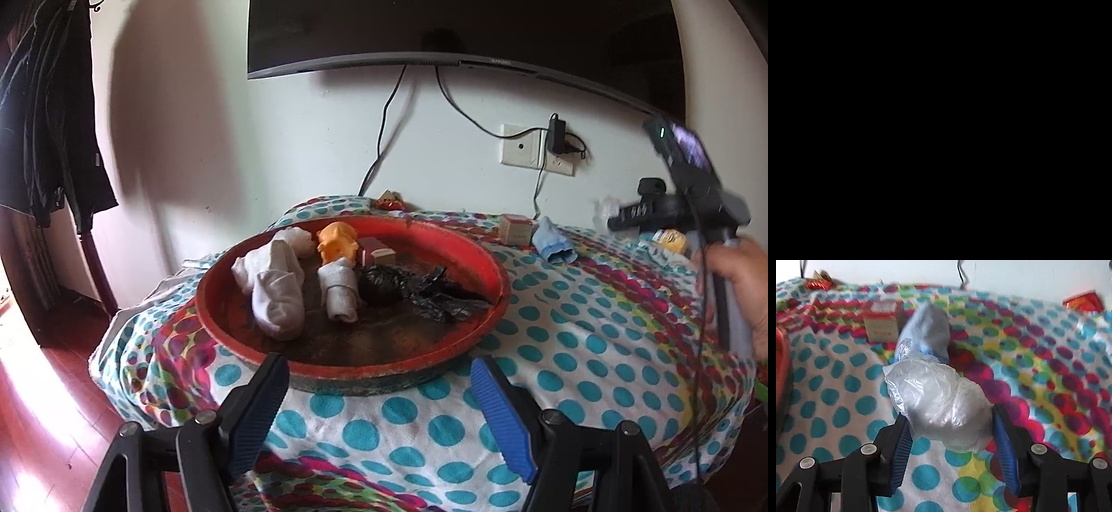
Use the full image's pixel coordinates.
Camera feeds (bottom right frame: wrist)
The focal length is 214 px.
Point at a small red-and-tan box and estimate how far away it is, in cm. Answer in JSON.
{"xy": [882, 322], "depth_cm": 26.1}
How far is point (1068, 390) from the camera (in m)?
0.239
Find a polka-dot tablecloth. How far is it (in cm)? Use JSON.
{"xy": [833, 396], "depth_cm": 21.8}
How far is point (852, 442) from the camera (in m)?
0.183
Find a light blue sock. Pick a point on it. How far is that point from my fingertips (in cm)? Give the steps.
Where the fingertips would meet: pixel (955, 413), depth ≈ 12.9 cm
Light blue sock: pixel (928, 330), depth ≈ 24.6 cm
Ahead = object depth − fingertip depth = 24.6 − 12.9 = 11.7 cm
Right of the fingertips ≈ -3.0 cm
Down from the fingertips ≈ -6.4 cm
Distance = √(ahead² + right² + down²) = √(11.7² + (-3.0)² + (-6.4)²) = 13.7 cm
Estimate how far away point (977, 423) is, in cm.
10.9
